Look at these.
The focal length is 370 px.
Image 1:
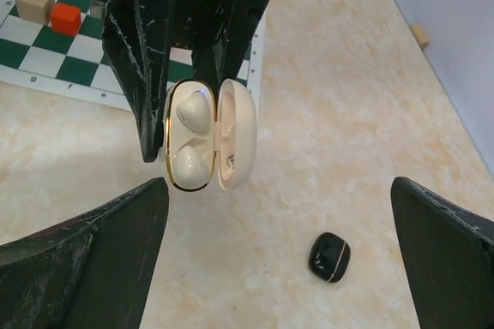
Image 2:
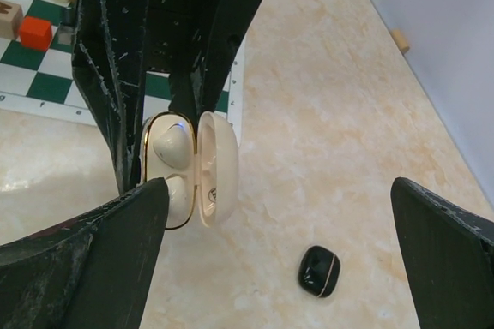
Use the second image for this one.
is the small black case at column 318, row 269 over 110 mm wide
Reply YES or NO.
NO
